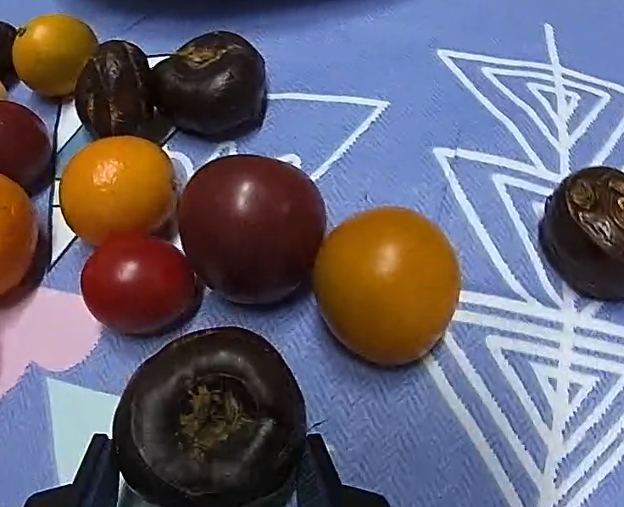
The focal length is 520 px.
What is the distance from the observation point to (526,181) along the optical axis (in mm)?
162

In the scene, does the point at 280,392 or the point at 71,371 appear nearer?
the point at 280,392

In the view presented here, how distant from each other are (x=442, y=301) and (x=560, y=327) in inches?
1.80

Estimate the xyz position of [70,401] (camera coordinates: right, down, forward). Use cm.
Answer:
(-7.1, 4.3, 13.8)

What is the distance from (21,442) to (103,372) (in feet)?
0.114

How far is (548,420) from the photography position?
0.410ft

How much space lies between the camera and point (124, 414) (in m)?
0.106

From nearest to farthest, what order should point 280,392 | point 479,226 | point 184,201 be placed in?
point 280,392, point 184,201, point 479,226

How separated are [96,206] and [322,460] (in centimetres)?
9.3

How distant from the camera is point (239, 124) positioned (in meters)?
0.182

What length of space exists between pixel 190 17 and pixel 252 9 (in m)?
0.029

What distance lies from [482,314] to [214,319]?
7.7 centimetres

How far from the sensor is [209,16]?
0.216 meters

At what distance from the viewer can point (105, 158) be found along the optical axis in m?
0.141

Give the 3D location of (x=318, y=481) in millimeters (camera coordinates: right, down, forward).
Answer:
(2, 46, 98)

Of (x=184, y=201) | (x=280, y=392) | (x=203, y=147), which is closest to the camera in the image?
(x=280, y=392)

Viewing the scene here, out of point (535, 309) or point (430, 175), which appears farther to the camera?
point (430, 175)

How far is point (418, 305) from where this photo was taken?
117 mm

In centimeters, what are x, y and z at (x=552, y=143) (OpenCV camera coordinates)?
(8.6, -4.0, 16.8)

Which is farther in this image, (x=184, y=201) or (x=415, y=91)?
(x=415, y=91)

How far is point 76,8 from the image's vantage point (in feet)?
0.779

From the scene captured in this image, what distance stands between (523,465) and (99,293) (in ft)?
0.399

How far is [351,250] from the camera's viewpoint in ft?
0.398
